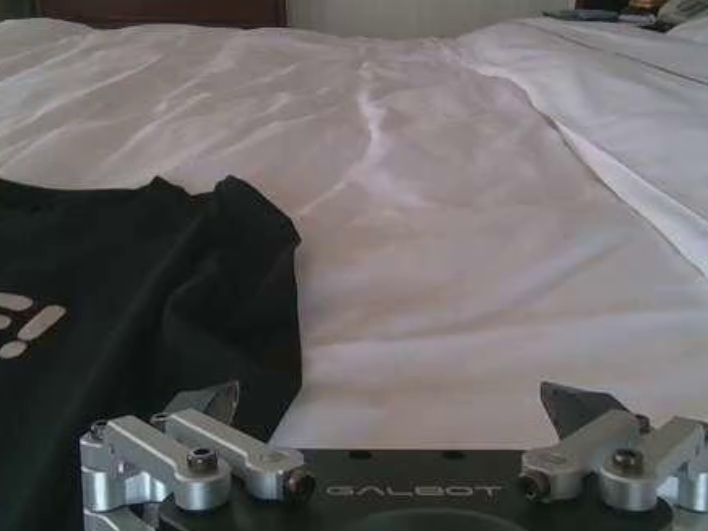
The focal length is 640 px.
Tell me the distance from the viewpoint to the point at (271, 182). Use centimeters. Roughly 60.5cm
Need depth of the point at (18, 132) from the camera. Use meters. Roughly 0.711m
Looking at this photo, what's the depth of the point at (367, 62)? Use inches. Roughly 47.9in
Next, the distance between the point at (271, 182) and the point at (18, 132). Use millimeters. Roughly 326mm
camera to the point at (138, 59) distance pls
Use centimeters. Roughly 111.2cm
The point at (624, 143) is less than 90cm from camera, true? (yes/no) Yes
